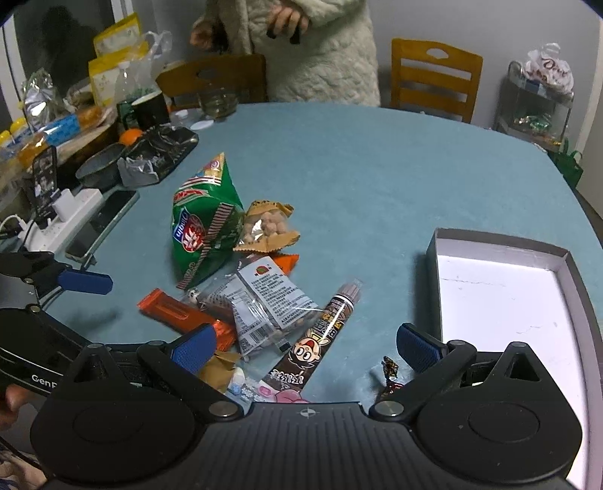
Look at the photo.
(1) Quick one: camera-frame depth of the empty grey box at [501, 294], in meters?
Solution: Somewhere near 0.235 m.
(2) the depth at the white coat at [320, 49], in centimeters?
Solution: 55.0 cm from the camera.
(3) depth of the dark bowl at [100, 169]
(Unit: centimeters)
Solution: About 39.7 cm.
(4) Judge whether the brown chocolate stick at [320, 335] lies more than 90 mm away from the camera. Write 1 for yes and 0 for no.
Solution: 1
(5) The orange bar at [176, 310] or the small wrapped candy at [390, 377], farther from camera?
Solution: The orange bar is farther.
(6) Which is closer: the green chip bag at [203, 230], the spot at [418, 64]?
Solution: It's the green chip bag at [203, 230].
